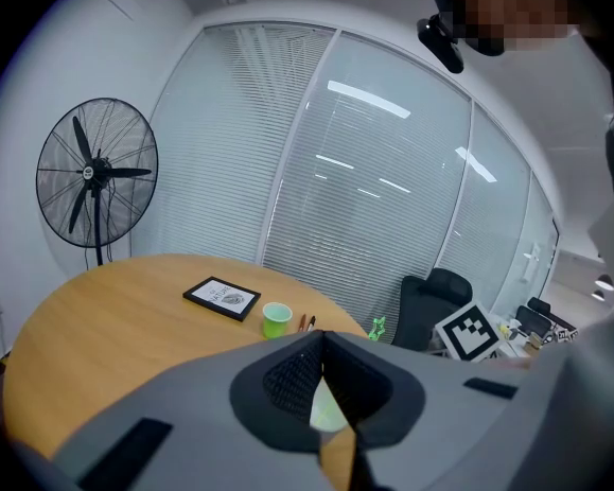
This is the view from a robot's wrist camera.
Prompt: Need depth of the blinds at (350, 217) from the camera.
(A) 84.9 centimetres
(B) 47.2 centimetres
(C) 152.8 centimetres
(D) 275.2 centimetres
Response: A

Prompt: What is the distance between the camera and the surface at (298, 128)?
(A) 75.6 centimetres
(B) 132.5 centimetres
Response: A

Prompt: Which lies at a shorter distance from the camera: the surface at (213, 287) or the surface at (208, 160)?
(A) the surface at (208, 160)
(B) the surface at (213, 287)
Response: B

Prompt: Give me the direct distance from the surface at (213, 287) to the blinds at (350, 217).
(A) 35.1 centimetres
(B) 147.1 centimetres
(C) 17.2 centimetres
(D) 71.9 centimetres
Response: D

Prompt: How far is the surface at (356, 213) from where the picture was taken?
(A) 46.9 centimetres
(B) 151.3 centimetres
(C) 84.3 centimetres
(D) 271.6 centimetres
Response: C

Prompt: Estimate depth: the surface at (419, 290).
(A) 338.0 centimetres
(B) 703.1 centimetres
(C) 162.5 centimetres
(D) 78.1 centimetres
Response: D

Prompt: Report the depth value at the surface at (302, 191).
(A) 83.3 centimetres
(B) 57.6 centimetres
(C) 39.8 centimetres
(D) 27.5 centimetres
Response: A

